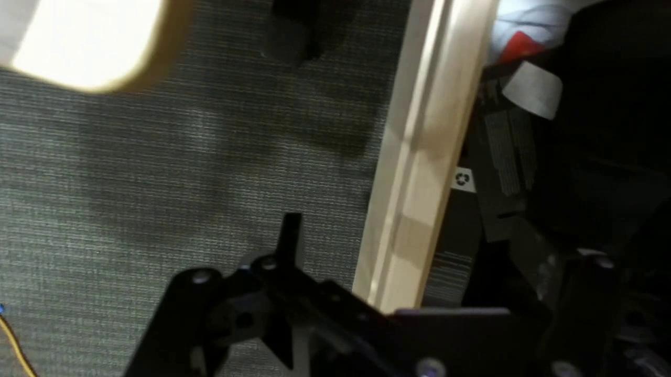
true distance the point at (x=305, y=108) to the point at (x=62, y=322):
82.0 cm
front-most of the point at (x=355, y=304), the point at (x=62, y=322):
the point at (x=355, y=304)
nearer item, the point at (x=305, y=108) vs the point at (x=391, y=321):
the point at (x=391, y=321)
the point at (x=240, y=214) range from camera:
91.3 cm
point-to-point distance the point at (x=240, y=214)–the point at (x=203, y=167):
14.0 cm
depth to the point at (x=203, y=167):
88.5 cm
